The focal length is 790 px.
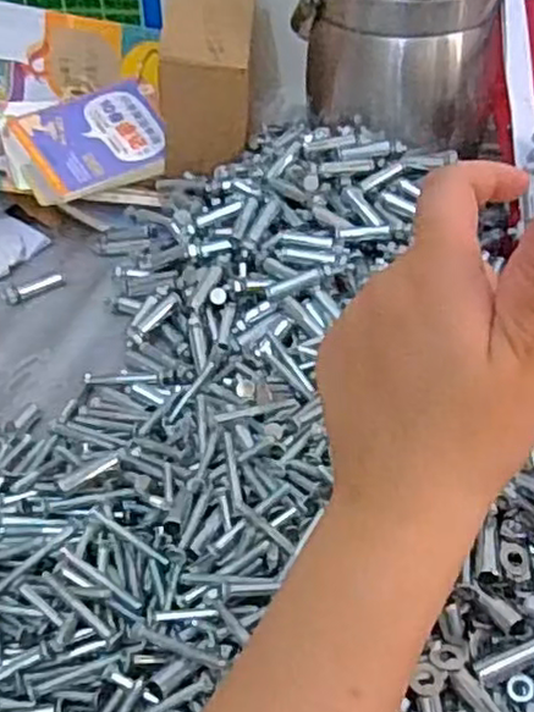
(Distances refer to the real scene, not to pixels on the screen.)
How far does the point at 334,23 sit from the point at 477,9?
11.3 centimetres

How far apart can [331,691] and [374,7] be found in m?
0.568

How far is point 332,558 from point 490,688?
0.164 metres

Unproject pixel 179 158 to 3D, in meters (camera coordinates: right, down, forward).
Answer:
(-0.075, -0.169, 0.721)

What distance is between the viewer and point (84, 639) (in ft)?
1.269

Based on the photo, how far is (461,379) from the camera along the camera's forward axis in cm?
23.4

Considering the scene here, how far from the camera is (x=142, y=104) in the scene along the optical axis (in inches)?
29.66

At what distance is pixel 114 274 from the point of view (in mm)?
675

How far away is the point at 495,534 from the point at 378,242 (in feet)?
0.877

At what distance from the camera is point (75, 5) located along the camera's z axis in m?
0.845

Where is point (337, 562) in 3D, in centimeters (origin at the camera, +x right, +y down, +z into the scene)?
(2.3, 6.6, 24.5)

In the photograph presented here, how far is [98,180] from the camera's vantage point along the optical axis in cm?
70.8

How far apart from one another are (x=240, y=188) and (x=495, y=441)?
1.512ft

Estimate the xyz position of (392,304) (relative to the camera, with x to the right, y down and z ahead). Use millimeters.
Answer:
(39, -15, 248)

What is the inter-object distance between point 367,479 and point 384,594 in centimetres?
3.6

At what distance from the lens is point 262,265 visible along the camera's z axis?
24.03 inches

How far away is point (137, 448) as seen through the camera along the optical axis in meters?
0.496

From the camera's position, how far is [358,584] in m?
0.237
